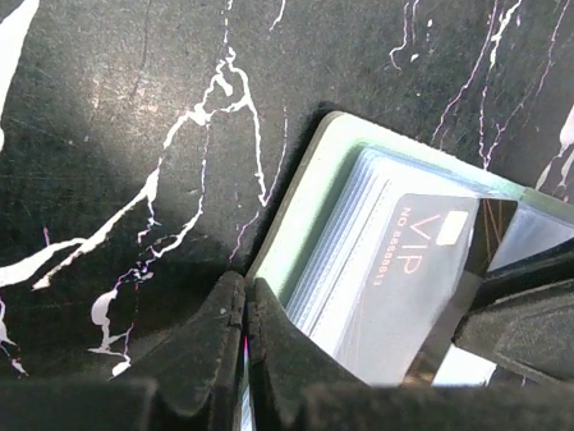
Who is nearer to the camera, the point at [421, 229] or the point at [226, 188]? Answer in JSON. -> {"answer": "point at [226, 188]"}
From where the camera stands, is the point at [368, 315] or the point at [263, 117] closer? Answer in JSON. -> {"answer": "point at [263, 117]"}
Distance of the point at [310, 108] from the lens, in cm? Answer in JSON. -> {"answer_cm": 13.7}
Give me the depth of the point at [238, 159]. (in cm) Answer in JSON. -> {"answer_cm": 13.2}
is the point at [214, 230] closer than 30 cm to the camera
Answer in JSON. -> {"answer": true}
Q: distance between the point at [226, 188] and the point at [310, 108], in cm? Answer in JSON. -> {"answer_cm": 2.9}
